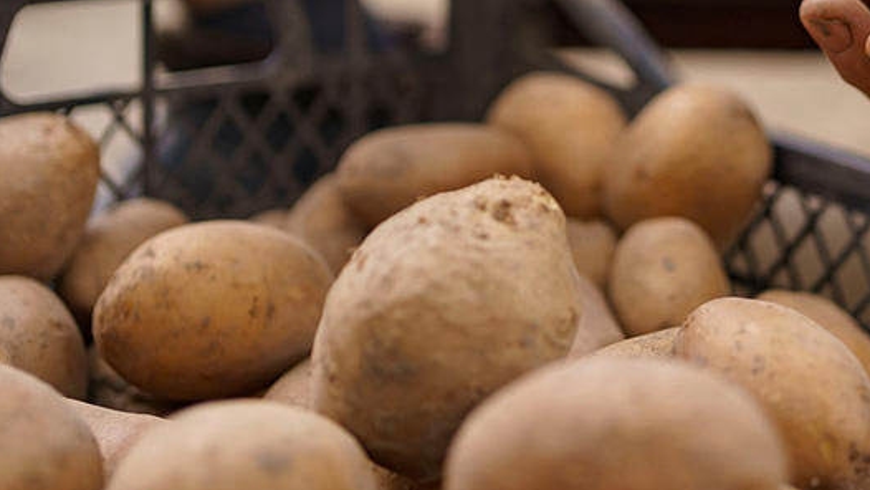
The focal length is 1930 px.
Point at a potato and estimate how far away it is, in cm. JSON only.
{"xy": [444, 317], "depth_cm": 50.8}
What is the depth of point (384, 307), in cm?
51.0
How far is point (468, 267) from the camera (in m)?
0.513
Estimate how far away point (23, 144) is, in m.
0.683
